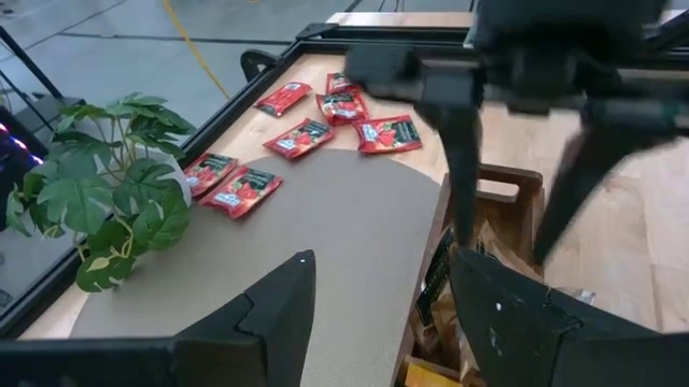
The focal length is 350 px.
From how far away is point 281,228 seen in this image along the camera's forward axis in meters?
0.355

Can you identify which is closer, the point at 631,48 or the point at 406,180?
the point at 631,48

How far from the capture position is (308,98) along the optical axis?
1.696 ft

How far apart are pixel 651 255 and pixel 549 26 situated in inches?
9.48

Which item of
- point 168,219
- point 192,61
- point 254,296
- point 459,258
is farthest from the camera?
point 192,61

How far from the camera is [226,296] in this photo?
31.2 cm

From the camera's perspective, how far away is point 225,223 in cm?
37.4

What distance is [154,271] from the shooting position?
345 millimetres

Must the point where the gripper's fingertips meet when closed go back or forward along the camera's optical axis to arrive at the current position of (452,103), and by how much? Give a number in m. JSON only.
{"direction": "forward", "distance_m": 0.044}

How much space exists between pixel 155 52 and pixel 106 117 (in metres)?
3.571

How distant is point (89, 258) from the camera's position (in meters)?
0.303

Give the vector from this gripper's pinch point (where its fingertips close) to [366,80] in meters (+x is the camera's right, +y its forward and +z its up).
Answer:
(-0.001, 0.058, 0.075)

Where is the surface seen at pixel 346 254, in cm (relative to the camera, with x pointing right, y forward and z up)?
(-0.1, 32.1, -5.3)

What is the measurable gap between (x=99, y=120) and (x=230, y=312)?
1.110 ft

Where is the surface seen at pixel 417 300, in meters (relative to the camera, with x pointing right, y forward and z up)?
(0.038, 0.192, -0.057)

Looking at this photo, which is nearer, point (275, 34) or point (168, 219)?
point (168, 219)

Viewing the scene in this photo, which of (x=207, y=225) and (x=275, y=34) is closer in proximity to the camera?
(x=207, y=225)

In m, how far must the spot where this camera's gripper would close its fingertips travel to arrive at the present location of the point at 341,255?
0.215

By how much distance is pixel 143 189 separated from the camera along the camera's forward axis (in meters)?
0.311

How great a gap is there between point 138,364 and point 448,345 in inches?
7.42

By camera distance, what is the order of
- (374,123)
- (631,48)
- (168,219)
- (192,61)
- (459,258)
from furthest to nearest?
(192,61), (374,123), (168,219), (631,48), (459,258)

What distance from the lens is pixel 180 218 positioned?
303mm

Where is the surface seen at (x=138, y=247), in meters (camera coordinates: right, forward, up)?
(-0.180, 0.298, -0.044)

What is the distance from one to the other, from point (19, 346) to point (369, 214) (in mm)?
319

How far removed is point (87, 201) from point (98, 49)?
170.14 inches

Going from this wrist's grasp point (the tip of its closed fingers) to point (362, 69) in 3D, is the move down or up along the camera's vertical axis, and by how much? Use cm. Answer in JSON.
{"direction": "up", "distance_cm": 8.1}

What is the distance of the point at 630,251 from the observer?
27.6cm
